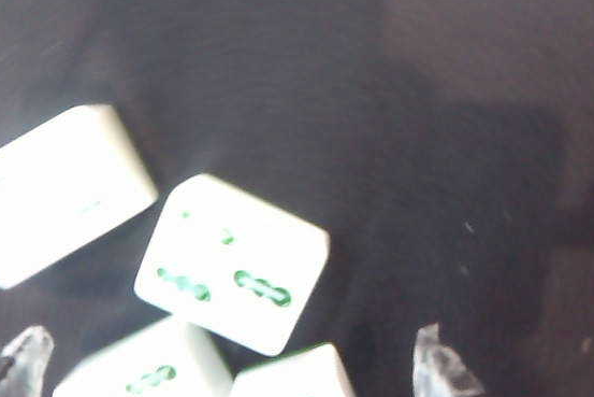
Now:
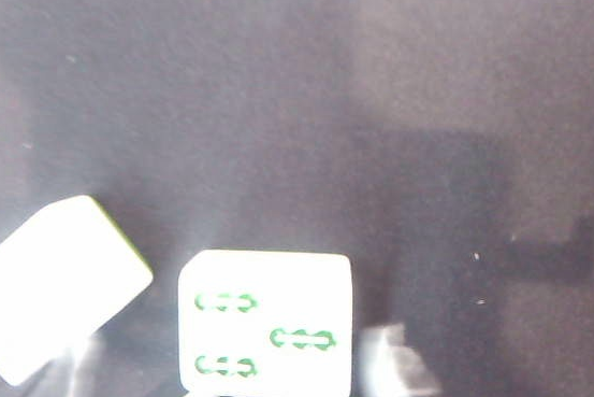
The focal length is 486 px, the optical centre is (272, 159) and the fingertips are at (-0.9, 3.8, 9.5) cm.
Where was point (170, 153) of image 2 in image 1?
[194, 78]
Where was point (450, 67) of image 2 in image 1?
[496, 38]
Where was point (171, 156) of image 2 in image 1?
[195, 81]
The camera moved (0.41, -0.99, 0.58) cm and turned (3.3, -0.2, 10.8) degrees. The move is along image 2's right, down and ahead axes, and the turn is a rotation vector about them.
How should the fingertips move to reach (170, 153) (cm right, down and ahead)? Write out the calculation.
In image 1: (194, 78)
Lens distortion: small
With the camera's turn undone = (194, 78) rotated by (-3.3, 0.2, -10.8) degrees = (185, 122)
Disparity in y = 122 - 153 = -31 px
Pixels from centre = 122 - 159 = -37 px
Depth = (focal length * move down - pixels from centre * move ahead) / disparity = (486 * (-0.99) - (-37) * 0.58) / (-31) = (-481.14 - (-21.46)) / (-31) = -459.68 / (-31) = 14.8 cm
Right of the camera = (x - centre x) * depth / focal length = (170 - 272) * 14.8 / 486 = -3.1 cm
Down from the camera = (y - centre y) * depth / focal length = (153 - 159) * 14.8 / 486 = -0.2 cm
From the fingertips = (right, down, depth) - fingertips = (-3.1, -0.2, 14.8) - (-0.9, 3.8, 9.5) = (-2.2, -4.0, 5.3) cm
Would the fingertips close on that exact spot? no
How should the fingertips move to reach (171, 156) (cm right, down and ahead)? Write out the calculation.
In image 1: (195, 81)
Lens distortion: small
With the camera's turn undone = (195, 81) rotated by (-3.3, 0.2, -10.8) degrees = (187, 125)
Disparity in y = 125 - 156 = -31 px
Pixels from centre = 125 - 159 = -34 px
Depth = (focal length * move down - pixels from centre * move ahead) / disparity = (486 * (-0.99) - (-34) * 0.58) / (-31) = (-481.14 - (-19.72)) / (-31) = -461.42 / (-31) = 14.9 cm
Right of the camera = (x - centre x) * depth / focal length = (171 - 272) * 14.9 / 486 = -3.1 cm
Down from the camera = (y - centre y) * depth / focal length = (156 - 159) * 14.9 / 486 = -0.1 cm
From the fingertips = (right, down, depth) - fingertips = (-3.1, -0.1, 14.9) - (-0.9, 3.8, 9.5) = (-2.2, -3.9, 5.4) cm
Would the fingertips close on that exact spot? no
